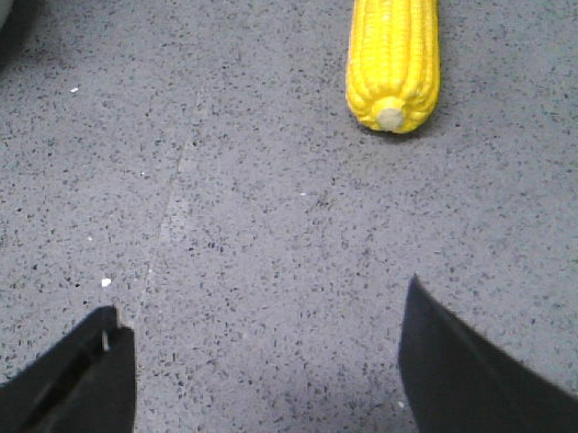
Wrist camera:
### How far is it, along the gripper's heading, from the fingertips to the corn, in m?
0.193 m

### Which way should I jog the tool to line it up with the corn, left or right?
right

